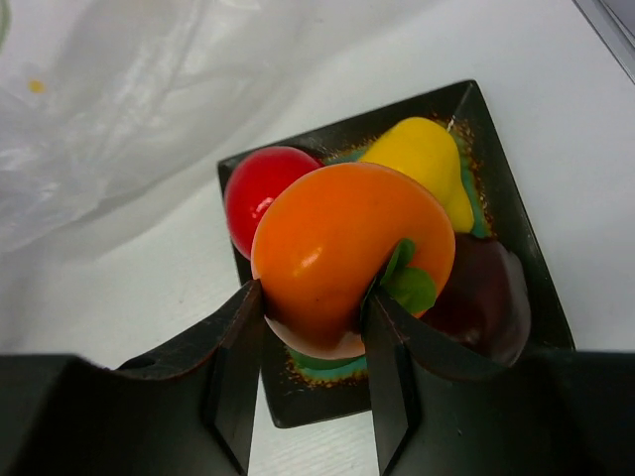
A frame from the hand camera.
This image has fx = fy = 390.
how far between the red fruit seen at column 264, row 192 and the orange fruit seen at column 337, row 238
Use centimetres. 12.1 cm.
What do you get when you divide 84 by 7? Dividing 84 by 7 gives 12.
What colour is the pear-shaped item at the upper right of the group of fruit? Bright yellow
From the camera, how far is the orange fruit seen at column 337, row 238 in centimetres? 12.4 cm.
Tell me the distance between the tray seen at column 327, row 402 and the surface at column 380, row 72. Use centimetres. 25.6 cm.
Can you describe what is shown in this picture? A black gripper holds a shiny orange fruit with green leaves above a dark tray of red, yellow and dark-coloured fruit, with clear plastic lying nearby on a white surface.
From where this photo was taken, how far away is the tray seen at column 327, row 402 in centimetres? 26.7 cm.
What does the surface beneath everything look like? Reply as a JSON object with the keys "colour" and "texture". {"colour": "white", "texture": "smooth"}
